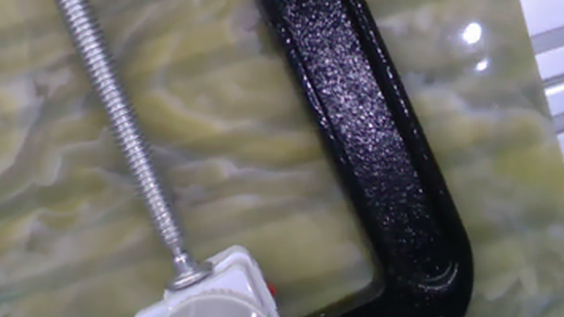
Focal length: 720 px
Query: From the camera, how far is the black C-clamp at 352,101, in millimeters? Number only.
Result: 335
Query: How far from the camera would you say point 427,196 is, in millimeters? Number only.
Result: 340
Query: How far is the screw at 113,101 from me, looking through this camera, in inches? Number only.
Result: 13
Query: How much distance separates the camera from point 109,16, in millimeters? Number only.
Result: 337
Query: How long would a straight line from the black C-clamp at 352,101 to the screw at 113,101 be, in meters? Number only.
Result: 0.11
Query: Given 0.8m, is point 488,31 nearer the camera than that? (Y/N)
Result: Y.
